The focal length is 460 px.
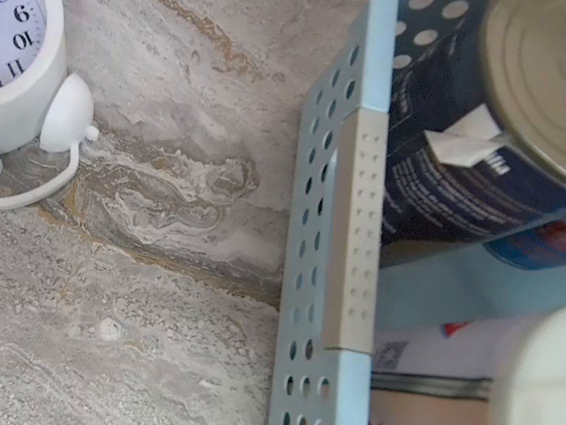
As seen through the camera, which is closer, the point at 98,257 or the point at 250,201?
the point at 98,257

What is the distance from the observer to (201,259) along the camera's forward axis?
0.751 ft

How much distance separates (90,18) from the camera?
0.238m

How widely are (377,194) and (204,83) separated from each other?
0.406 ft

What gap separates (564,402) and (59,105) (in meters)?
0.198

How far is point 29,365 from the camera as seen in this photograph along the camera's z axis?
180 mm

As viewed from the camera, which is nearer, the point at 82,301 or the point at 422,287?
the point at 82,301

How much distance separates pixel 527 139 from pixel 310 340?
9.2 centimetres

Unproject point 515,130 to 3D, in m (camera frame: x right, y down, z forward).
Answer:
(0.061, -0.021, 0.166)

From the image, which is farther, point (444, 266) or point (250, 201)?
point (444, 266)

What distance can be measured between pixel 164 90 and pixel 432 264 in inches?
6.47

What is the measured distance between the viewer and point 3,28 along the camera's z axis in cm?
18.9

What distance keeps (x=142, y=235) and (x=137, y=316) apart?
38 mm

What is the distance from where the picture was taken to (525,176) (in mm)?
173

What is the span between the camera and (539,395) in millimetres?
130

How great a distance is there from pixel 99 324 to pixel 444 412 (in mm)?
137

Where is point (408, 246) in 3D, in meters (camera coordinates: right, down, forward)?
(0.049, 0.015, 0.228)

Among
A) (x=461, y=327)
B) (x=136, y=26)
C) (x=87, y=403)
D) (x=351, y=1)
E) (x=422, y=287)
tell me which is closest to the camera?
(x=461, y=327)

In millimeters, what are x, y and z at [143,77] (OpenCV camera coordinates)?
(-74, -67, 242)

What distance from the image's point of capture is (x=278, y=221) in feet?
0.827

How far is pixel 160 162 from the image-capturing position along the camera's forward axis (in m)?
0.233

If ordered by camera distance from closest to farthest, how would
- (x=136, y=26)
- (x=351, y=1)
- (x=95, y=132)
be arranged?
(x=95, y=132), (x=136, y=26), (x=351, y=1)

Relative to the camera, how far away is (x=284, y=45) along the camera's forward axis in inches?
11.12
